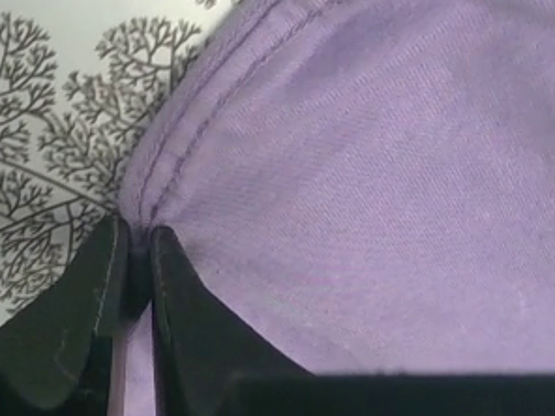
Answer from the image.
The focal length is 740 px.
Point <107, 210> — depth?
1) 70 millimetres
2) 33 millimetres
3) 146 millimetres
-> 3
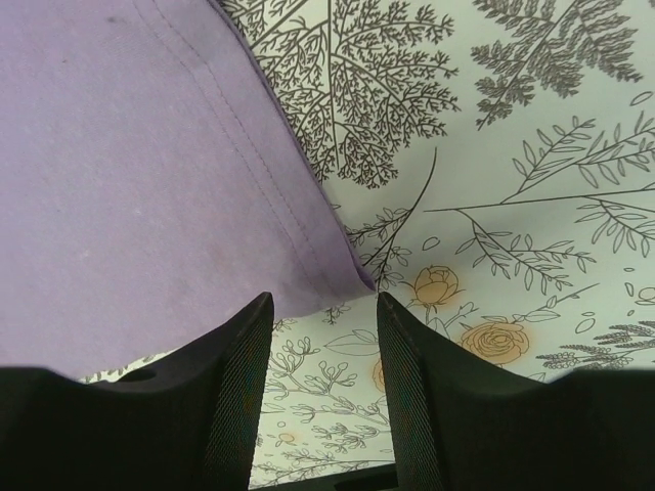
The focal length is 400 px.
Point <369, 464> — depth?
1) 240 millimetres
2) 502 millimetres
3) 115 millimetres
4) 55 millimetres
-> 1
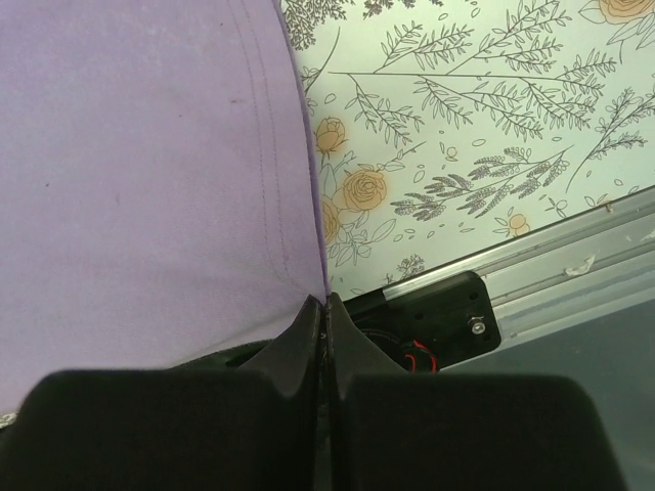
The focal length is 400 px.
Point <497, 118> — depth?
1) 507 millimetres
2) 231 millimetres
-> 2
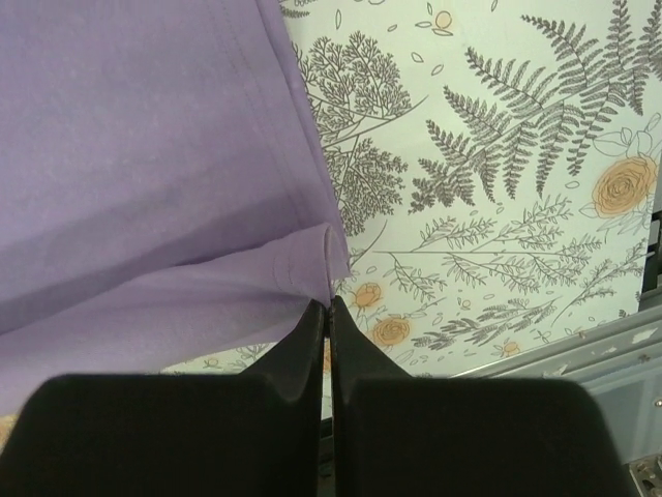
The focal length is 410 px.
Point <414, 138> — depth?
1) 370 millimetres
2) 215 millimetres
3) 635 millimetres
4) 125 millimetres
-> 2
